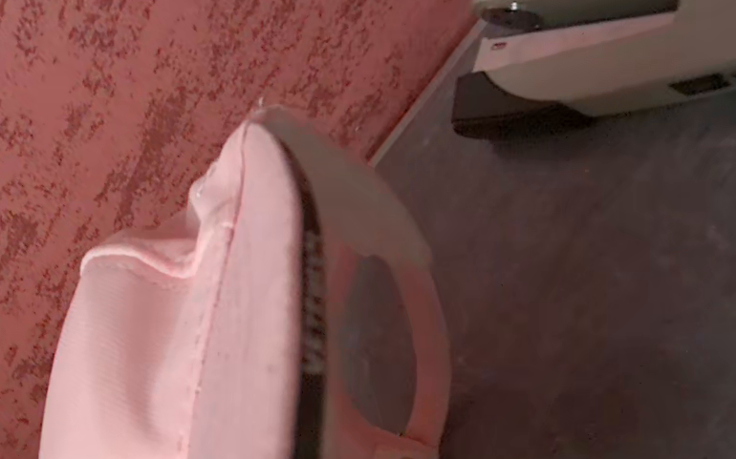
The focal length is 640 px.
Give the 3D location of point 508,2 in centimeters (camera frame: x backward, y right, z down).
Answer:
(-34.0, 5.7, -9.5)

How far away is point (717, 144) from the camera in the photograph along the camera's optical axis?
28.4cm

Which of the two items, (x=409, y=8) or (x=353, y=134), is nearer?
(x=409, y=8)

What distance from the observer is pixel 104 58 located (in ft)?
1.194

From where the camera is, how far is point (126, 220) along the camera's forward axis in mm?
434

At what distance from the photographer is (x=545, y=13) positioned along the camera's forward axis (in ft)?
1.087

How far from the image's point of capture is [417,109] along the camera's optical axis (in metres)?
0.421

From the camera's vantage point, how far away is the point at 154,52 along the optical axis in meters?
0.374

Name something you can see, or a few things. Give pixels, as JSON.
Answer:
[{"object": "cap", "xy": [169, 397]}]

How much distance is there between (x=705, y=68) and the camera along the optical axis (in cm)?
27.0

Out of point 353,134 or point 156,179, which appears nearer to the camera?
point 156,179

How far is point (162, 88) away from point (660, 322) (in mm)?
279

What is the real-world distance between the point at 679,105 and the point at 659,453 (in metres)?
0.125

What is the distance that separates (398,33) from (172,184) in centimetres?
16.5

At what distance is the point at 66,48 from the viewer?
351 mm

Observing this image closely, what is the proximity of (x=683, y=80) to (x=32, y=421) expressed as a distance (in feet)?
1.722

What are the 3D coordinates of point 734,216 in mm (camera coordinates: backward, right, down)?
(-270, 119, -1)

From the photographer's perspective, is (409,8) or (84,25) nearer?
(84,25)
